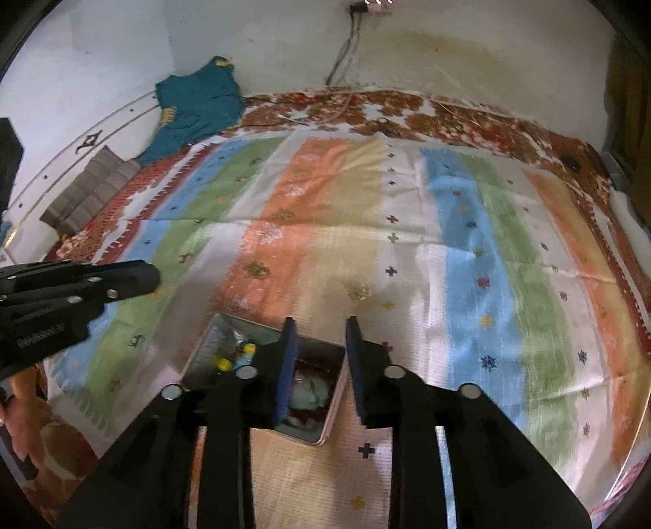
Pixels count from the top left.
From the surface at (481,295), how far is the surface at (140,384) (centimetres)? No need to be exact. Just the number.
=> 47
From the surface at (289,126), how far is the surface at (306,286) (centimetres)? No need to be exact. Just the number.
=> 61
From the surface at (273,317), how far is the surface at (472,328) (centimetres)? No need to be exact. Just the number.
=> 25
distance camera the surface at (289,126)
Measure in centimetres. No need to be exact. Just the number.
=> 71
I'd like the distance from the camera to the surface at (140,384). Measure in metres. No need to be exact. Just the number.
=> 0.23
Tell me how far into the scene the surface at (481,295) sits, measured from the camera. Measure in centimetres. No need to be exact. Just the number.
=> 29
